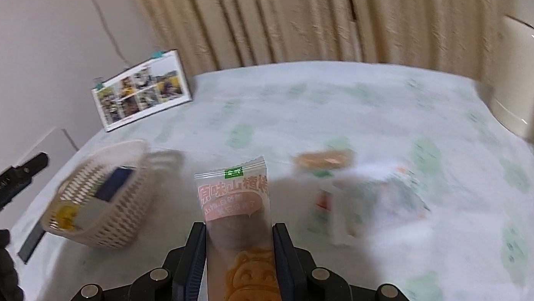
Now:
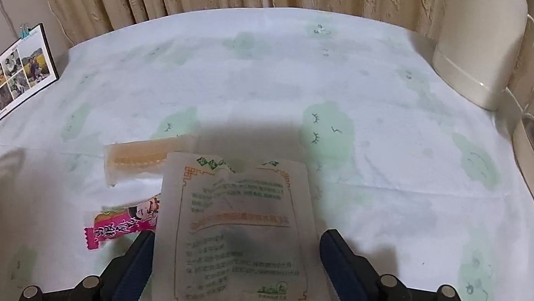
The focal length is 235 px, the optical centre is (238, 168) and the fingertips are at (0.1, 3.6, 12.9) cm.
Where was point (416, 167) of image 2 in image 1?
[476, 177]
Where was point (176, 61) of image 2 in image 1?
[316, 101]
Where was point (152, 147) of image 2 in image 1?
[333, 157]
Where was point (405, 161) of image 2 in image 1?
[469, 174]
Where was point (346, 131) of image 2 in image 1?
[437, 156]
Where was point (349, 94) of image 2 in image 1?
[436, 133]
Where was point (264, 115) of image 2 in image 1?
[390, 144]
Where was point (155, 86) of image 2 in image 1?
[308, 118]
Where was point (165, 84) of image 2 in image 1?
[315, 118]
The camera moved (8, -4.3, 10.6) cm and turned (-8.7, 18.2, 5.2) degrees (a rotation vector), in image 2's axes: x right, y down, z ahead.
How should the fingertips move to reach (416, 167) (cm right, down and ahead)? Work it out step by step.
Match in image 1: (476, 177)
Lens distortion: too large to triangulate
Depth by eye ≈ 13.5 cm
Right of the camera ≈ 13.0 cm
Down from the camera ≈ -0.1 cm
Offset = (right, down, depth) − fingertips = (13.0, -0.1, 13.5) − (0.1, 3.6, 12.9) = (12.9, -3.7, 0.6) cm
Between the fingers? no
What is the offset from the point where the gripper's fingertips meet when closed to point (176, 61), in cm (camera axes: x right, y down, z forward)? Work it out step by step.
Match in image 1: (316, 101)
Lens distortion: too large to triangulate
Depth by eye ≈ 27.5 cm
Right of the camera ≈ -8.0 cm
Down from the camera ≈ -14.0 cm
Offset = (right, down, depth) − fingertips = (-8.0, -14.0, 27.5) − (0.1, 3.6, 12.9) = (-8.1, -17.6, 14.6) cm
Between the fingers? no
